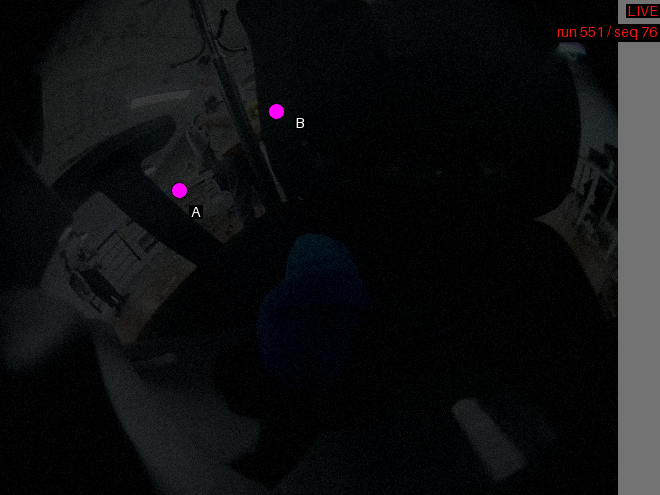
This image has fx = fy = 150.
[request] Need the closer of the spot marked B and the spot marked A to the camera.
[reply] The spot marked B
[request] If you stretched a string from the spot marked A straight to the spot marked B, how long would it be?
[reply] ~225.9 cm
